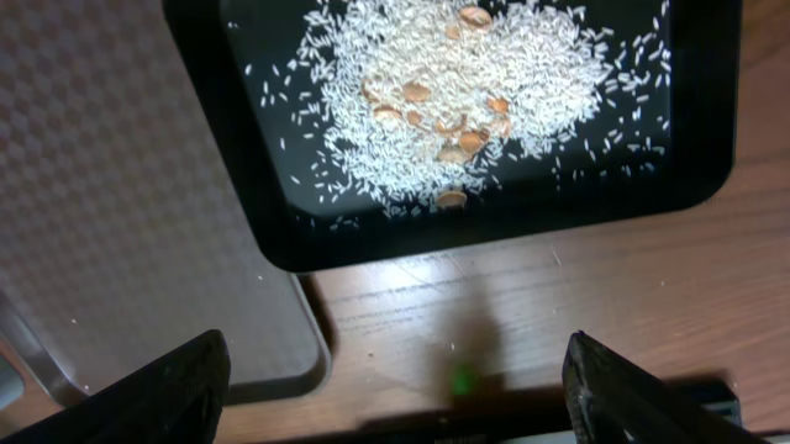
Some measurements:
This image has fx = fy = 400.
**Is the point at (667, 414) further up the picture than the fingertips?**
No.

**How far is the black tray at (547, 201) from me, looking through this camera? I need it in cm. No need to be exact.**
26 centimeters.

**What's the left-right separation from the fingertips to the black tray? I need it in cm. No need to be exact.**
Right by 10 centimeters.

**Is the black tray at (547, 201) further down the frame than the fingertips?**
No.

